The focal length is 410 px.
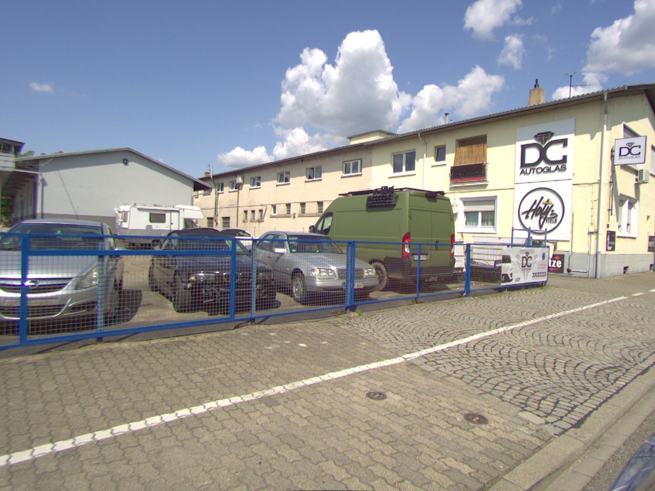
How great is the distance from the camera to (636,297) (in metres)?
10.7

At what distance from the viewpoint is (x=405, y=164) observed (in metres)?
24.3

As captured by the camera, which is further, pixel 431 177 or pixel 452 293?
pixel 431 177

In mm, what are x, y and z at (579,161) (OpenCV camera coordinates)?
(10605, -3402, 16963)

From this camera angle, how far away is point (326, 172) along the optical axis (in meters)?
29.8

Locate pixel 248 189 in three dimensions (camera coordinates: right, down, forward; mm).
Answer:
(-7499, -5115, 38626)

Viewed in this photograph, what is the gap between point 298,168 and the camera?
107 ft

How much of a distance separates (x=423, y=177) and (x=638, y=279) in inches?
439

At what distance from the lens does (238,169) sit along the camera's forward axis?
38927 millimetres

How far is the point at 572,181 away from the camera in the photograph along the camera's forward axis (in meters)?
17.1

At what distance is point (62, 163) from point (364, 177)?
21.1m

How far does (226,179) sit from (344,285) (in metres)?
36.6

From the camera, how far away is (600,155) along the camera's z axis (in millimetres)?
16381

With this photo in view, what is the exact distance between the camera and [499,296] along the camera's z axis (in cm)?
1014

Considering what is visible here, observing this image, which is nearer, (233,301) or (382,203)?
(233,301)

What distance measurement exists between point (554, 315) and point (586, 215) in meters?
11.3

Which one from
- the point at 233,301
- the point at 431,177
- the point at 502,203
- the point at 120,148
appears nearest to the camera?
the point at 233,301

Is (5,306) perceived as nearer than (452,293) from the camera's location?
Yes

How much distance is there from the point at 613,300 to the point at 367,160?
18397 mm

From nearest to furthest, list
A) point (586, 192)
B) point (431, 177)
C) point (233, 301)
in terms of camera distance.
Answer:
point (233, 301), point (586, 192), point (431, 177)

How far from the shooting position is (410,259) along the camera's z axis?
965 centimetres

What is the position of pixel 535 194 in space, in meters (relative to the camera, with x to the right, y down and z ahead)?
(9.43, -2.24, 18.32)

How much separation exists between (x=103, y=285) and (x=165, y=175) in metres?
29.9
